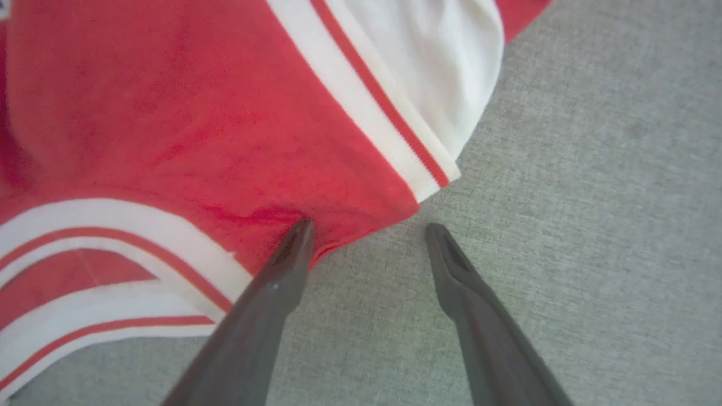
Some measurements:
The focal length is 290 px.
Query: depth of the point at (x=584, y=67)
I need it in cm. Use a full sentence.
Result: From the lens, the point at (x=584, y=67) is about 10.3 cm away.
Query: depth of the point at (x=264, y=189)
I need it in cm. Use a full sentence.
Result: From the lens, the point at (x=264, y=189) is about 10.1 cm away.
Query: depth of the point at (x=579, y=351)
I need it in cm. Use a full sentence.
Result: From the lens, the point at (x=579, y=351) is about 10.8 cm away.
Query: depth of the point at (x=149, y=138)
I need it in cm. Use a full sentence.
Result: From the lens, the point at (x=149, y=138) is about 9.7 cm away.
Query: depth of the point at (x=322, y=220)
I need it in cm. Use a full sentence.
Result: From the lens, the point at (x=322, y=220) is about 10.4 cm away.
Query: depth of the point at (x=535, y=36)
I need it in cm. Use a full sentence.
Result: From the lens, the point at (x=535, y=36) is about 10.2 cm away.
